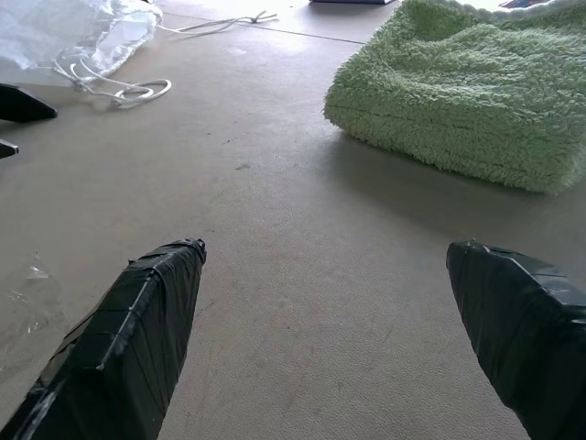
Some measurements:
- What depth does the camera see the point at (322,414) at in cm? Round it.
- 11 cm
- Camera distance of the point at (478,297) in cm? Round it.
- 8 cm
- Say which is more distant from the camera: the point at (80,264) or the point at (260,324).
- the point at (80,264)
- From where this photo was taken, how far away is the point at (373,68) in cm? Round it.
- 22 cm
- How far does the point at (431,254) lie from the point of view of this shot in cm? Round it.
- 15 cm
